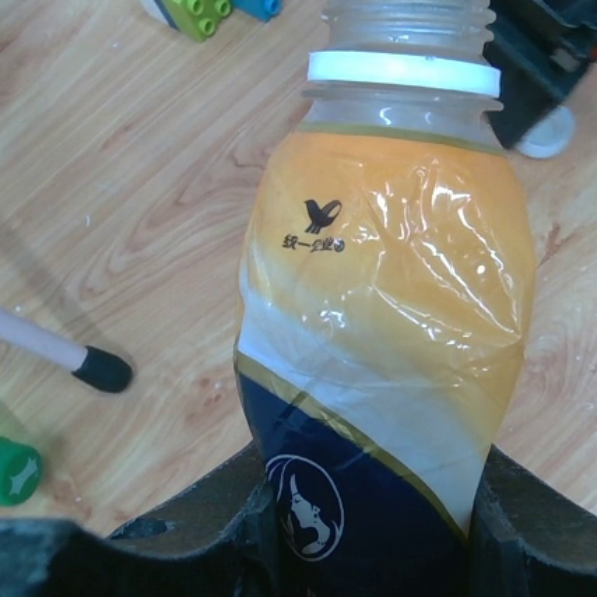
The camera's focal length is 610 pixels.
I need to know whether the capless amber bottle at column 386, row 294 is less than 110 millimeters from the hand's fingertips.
yep
